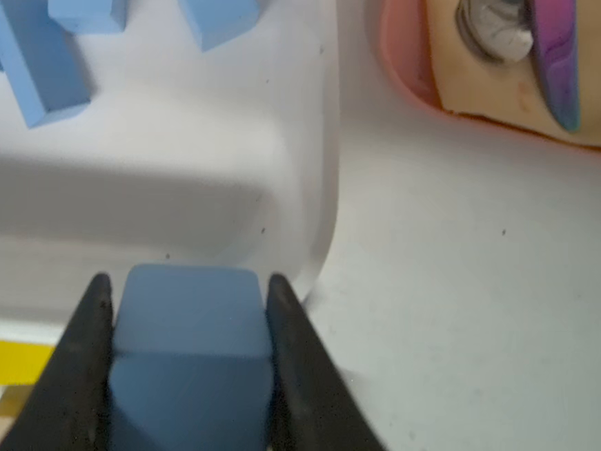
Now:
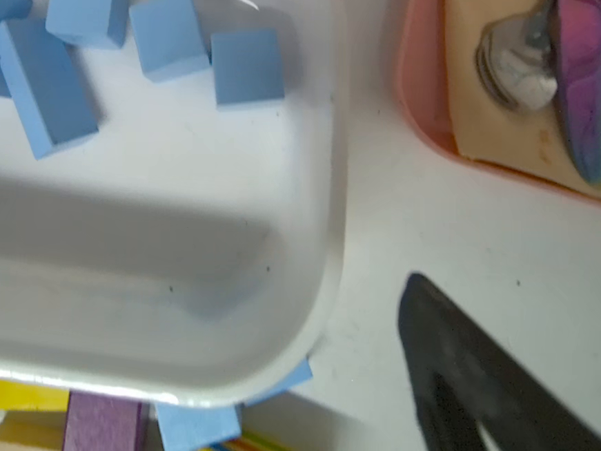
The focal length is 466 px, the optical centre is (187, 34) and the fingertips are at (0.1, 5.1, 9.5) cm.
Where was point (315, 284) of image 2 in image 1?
[311, 240]
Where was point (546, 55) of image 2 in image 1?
[521, 10]
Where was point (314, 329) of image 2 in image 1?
[310, 285]
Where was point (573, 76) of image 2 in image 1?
[547, 29]
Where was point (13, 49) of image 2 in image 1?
[4, 19]
